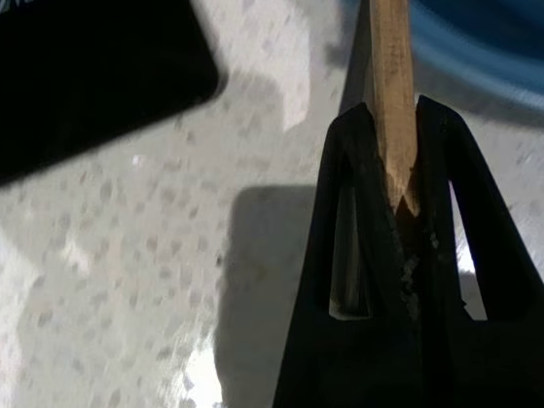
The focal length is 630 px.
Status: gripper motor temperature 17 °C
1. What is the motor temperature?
17 °C
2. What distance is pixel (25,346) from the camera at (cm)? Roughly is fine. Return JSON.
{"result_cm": 17}
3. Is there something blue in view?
Yes, a blue object is partly visible at the top right.
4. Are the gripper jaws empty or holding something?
Holding something
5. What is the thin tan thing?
A wooden stick
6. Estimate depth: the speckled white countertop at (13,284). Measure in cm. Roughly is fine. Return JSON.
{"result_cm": 17}
